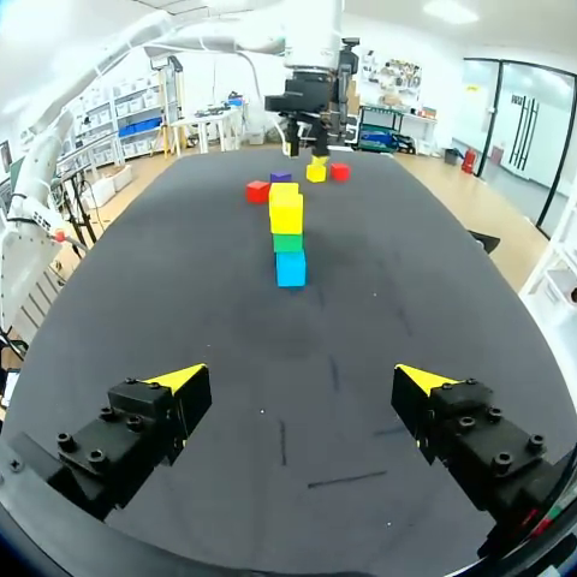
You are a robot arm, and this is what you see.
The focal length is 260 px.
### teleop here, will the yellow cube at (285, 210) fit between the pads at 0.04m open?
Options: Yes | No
Yes

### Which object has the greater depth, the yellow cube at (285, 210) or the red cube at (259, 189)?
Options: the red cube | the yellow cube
the red cube

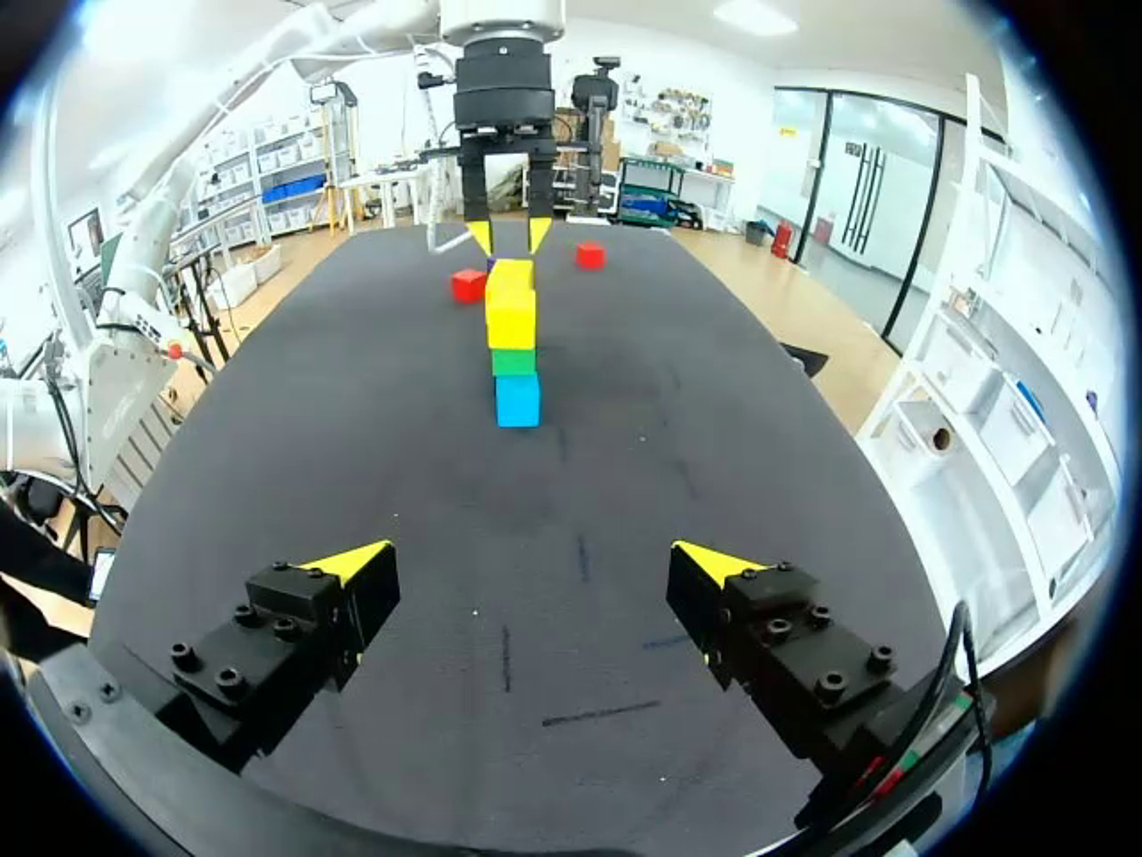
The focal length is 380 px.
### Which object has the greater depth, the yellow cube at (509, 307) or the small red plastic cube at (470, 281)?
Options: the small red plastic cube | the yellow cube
the small red plastic cube

